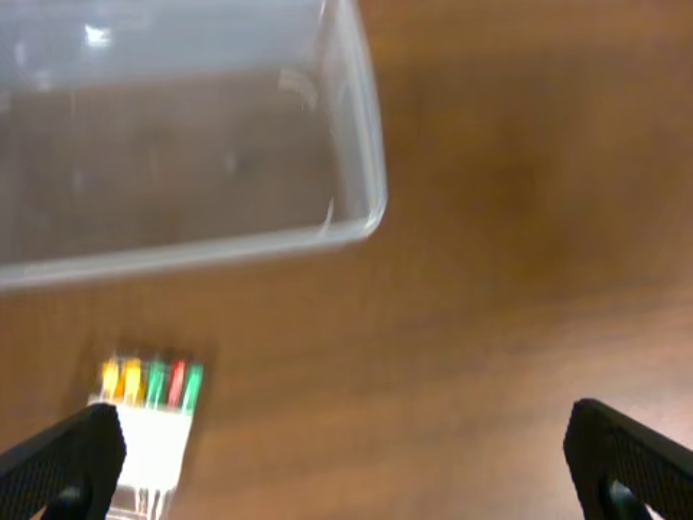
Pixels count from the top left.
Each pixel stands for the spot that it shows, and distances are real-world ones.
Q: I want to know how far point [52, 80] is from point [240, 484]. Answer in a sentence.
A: The real-world distance between point [52, 80] and point [240, 484] is approximately 35.2 cm.
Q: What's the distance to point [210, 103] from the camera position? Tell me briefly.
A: The distance between the lens and point [210, 103] is 39.0 cm.
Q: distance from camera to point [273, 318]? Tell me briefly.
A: Judging by eye, point [273, 318] is 36.6 cm from the camera.
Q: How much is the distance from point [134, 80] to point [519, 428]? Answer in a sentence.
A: Measured point to point, point [134, 80] and point [519, 428] are 42.2 cm apart.
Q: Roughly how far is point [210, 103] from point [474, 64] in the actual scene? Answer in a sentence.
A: The direct distance between point [210, 103] and point [474, 64] works out to 23.6 cm.
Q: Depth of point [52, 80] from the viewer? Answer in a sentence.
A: From the viewpoint of this photo, point [52, 80] is 37.9 cm away.
